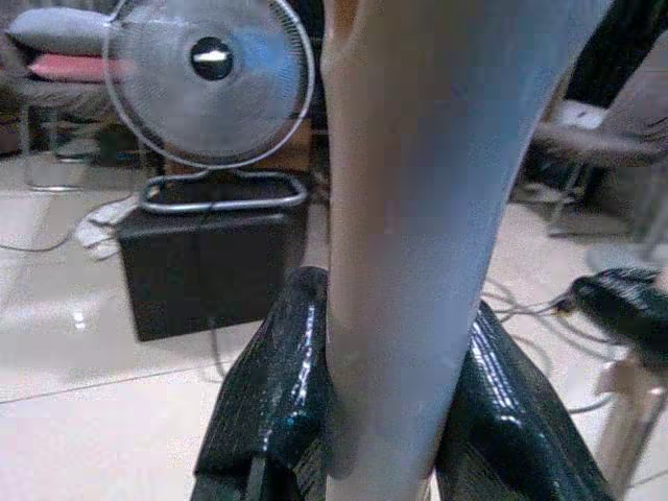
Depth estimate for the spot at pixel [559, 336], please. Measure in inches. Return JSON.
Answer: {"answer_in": 43.7}
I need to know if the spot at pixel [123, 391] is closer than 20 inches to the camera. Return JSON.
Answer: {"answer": false}
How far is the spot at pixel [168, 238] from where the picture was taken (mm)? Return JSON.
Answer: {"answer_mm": 852}
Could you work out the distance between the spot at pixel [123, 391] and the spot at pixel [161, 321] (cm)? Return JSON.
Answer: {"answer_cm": 16.1}
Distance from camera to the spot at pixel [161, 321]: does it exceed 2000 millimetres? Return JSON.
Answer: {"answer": false}
